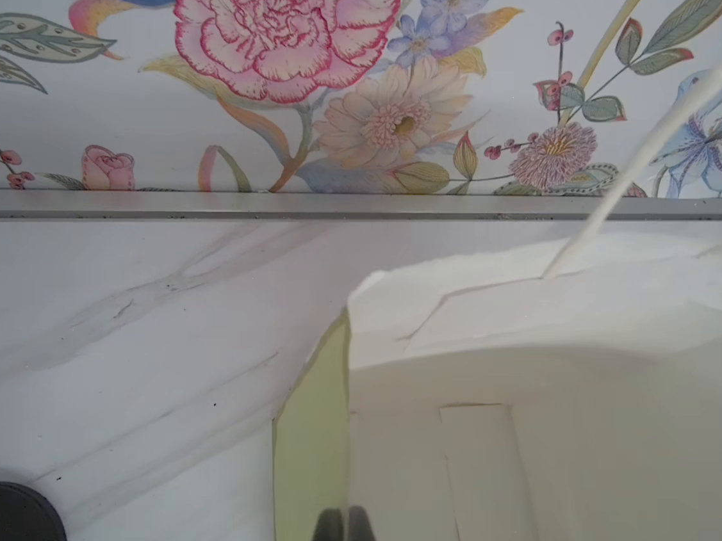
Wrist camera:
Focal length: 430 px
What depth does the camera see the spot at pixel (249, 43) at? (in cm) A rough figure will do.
32
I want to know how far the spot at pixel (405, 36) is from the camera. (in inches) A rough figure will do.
13
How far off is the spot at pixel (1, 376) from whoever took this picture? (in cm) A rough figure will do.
32
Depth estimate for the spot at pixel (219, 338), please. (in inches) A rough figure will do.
14
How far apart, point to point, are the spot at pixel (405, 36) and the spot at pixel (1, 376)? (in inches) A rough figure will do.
16
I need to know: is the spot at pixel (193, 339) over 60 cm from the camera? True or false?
false
